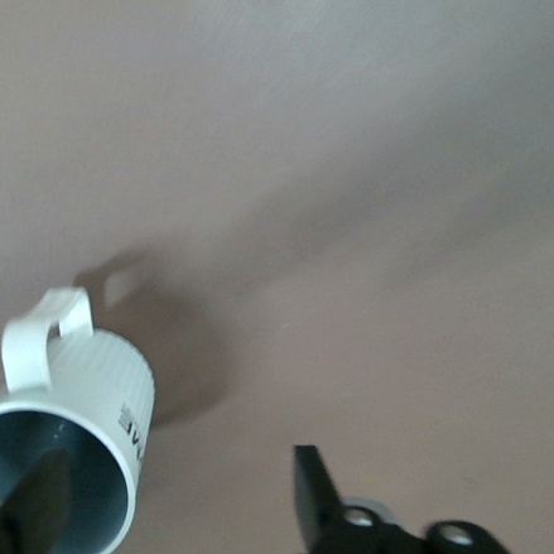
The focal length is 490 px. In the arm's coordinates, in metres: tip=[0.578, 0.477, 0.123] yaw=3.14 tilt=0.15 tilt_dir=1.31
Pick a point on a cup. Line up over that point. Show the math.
Cup: at (107, 386)
Going straight down, the gripper lands at: (202, 334)
Gap right in the picture ~ -0.034 m
Gap up in the picture ~ 0.007 m (measured in the arm's xy plane; from this camera angle, the point appears below the landing spot)
Picture right, in the arm's axes = (cos(yaw), sin(yaw)) = (cos(3.14), sin(3.14)) = (-1.000, 0.002)
Picture up, in the arm's axes = (-sin(yaw), cos(yaw)) = (-0.002, -1.000)
Move = gap right * picture right + gap up * picture up = -0.034 * (-1.000, 0.002) + 0.007 * (-0.002, -1.000) = (0.034, -0.007) m
Target = tip + move = (0.578, 0.477) + (0.034, -0.007) = (0.612, 0.470) m
Length of the move = sqrt(0.034**2 + (-0.007)**2) = 0.035 m
Lined up already (within 0.02 m)? 0.035 >= 0.02, so no
